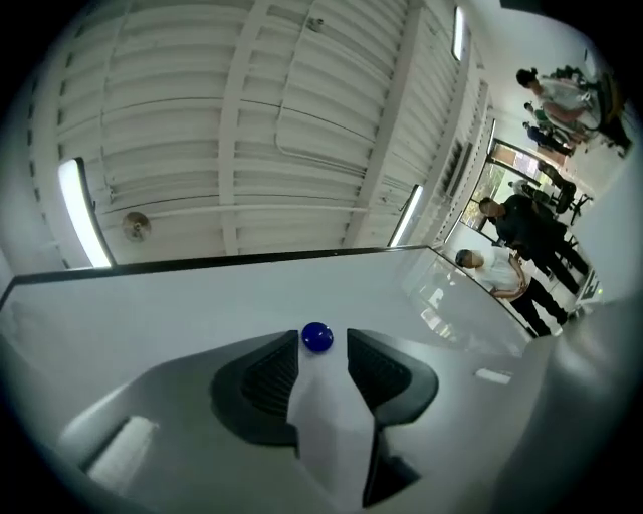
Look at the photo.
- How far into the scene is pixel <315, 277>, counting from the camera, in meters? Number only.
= 0.223
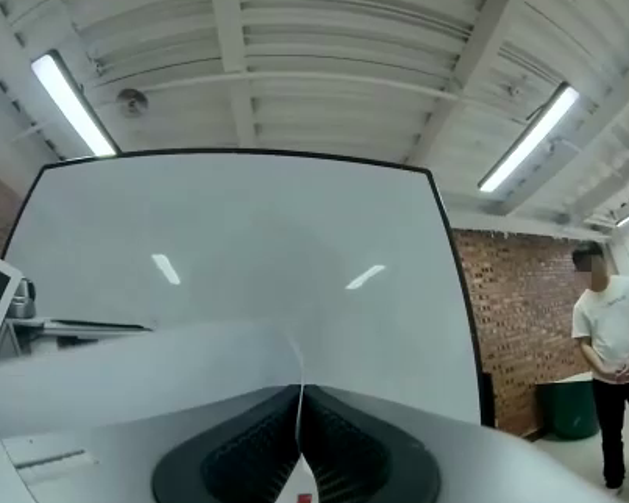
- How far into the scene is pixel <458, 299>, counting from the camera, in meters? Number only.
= 0.506
